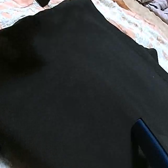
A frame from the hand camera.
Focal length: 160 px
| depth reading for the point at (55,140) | 90 mm. |
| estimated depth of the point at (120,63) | 175 mm. |
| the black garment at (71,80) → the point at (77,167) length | 62 mm. |
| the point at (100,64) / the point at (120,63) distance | 33 mm. |
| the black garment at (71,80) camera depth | 120 mm. |
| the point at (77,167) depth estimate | 86 mm. |
